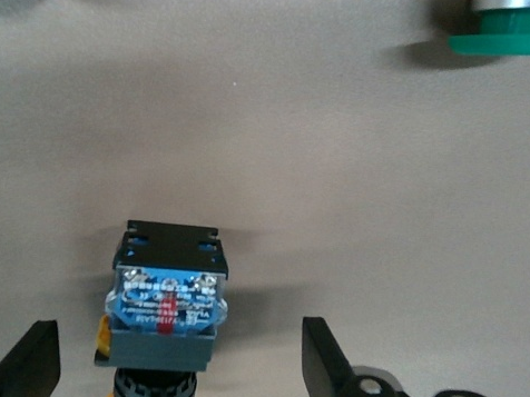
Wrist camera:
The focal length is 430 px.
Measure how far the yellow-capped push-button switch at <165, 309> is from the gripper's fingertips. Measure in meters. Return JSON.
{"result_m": 0.038}
